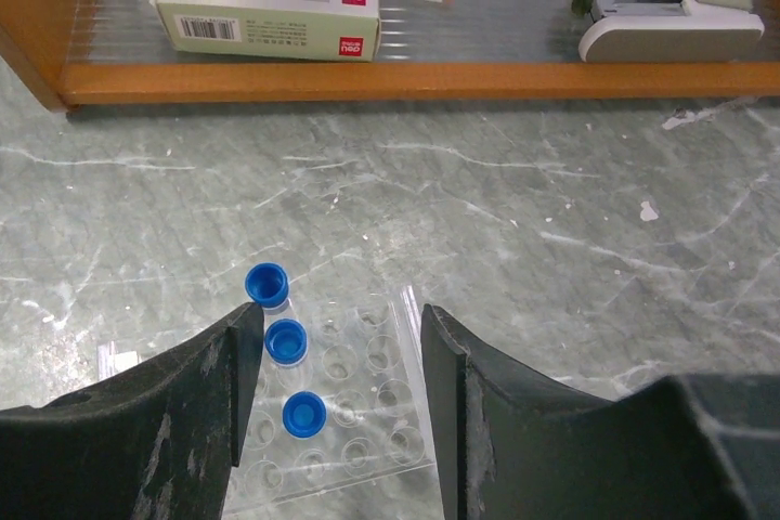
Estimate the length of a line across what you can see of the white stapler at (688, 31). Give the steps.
Real size: about 10.3 cm
Opposite edges: (587, 31), (763, 31)
Apparent size = 763 - 587 = 176 px
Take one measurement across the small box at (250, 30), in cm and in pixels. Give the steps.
Real size: about 11.1 cm
Opposite edges: (167, 30), (378, 30)
Apparent size = 378 - 167 = 211 px
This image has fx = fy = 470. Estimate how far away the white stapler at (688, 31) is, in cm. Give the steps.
Distance from the camera = focal length * real size / apparent size = 470 * 10.3 / 176 = 27.5 cm
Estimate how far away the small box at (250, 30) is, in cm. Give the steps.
Distance from the camera = focal length * real size / apparent size = 470 * 11.1 / 211 = 24.7 cm
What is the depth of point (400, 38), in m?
0.284
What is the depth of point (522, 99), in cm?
29.4
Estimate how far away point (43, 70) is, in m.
0.227
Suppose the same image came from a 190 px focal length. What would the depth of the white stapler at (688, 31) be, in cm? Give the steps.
Distance from the camera = focal length * real size / apparent size = 190 * 10.3 / 176 = 11.1 cm
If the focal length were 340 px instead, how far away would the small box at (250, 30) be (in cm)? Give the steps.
Distance from the camera = focal length * real size / apparent size = 340 * 11.1 / 211 = 17.9 cm
